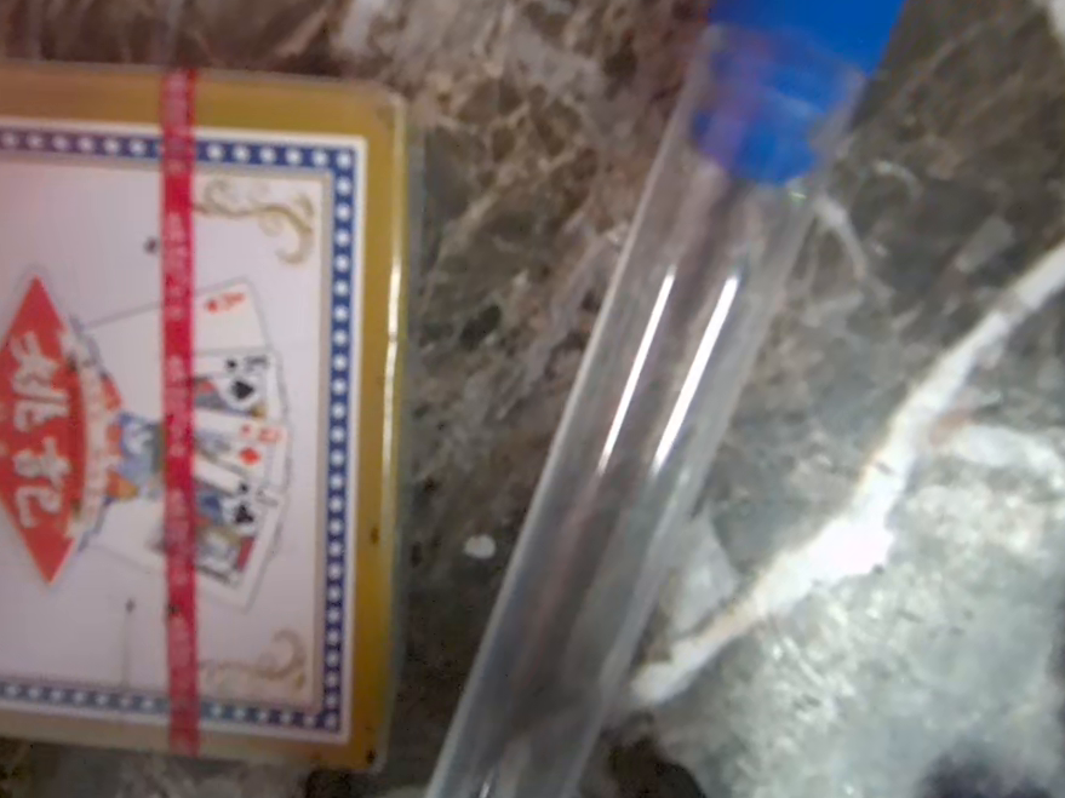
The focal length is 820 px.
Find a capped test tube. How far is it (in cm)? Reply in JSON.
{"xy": [613, 441], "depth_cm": 8.9}
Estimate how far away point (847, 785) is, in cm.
9.5
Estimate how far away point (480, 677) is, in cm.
9.5
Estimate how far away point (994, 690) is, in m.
0.092
